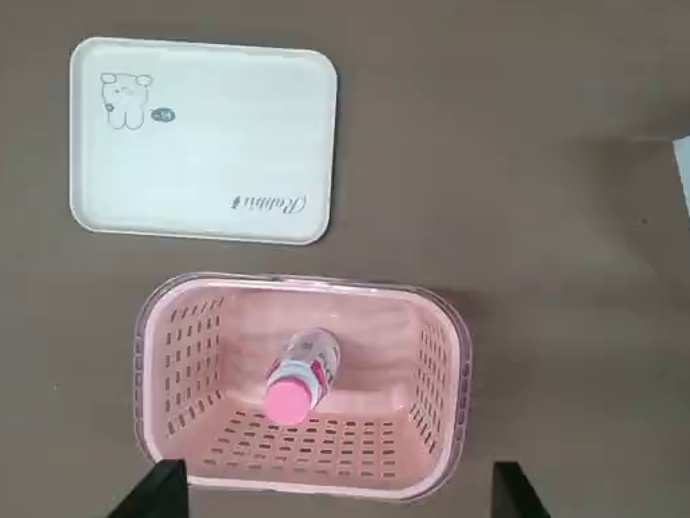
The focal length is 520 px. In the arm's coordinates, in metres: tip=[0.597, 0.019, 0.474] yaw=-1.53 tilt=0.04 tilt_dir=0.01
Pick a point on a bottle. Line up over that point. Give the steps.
Bottle: at (303, 378)
Spot straight below the gripper: (370, 309)
Error right in the image: about -0.055 m
Error up in the image: about -0.042 m
Image right, in the arm's axes = (cos(yaw), sin(yaw)) = (cos(-1.53), sin(-1.53)) = (0.041, -0.999)
Image up, in the arm's axes = (-sin(yaw), cos(yaw)) = (0.999, 0.041)
Move = error right * image right + error up * image up = -0.055 * (0.041, -0.999) + (-0.042) * (0.999, 0.041) = (-0.044, 0.053) m
New position = tip + move = (0.597, 0.019) + (-0.044, 0.053) = (0.553, 0.072) m
Length of the move = sqrt((-0.044)^2 + 0.053^2) = 0.069 m
Already lined up (within 0.02 m)? 0.069 >= 0.02, so no
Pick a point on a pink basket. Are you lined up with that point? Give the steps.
Pink basket: at (303, 486)
Spot straight below the gripper: (370, 309)
Error right in the image: about -0.059 m
Error up in the image: about -0.150 m
Image right, in the arm's axes = (cos(yaw), sin(yaw)) = (cos(-1.53), sin(-1.53)) = (0.041, -0.999)
Image up, in the arm's axes = (-sin(yaw), cos(yaw)) = (0.999, 0.041)
Move = error right * image right + error up * image up = -0.059 * (0.041, -0.999) + (-0.150) * (0.999, 0.041) = (-0.152, 0.053) m
New position = tip + move = (0.597, 0.019) + (-0.152, 0.053) = (0.445, 0.072) m
Length of the move = sqrt((-0.152)^2 + 0.053^2) = 0.161 m
Lined up (within 0.02 m)? 0.161 >= 0.02, so no
